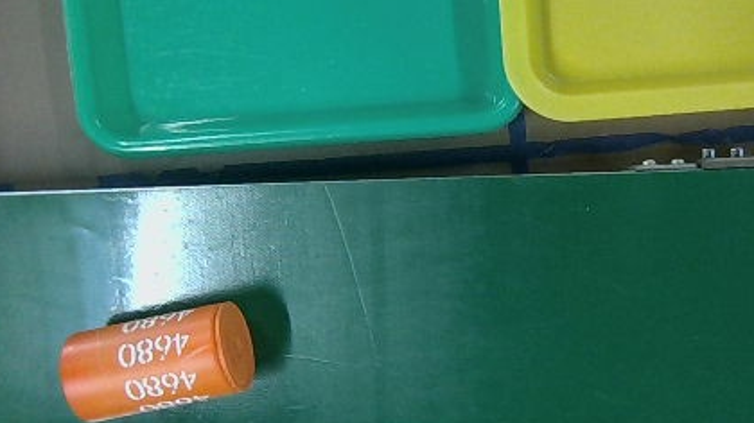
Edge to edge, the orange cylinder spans 5 cm.
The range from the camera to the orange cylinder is 41 cm.
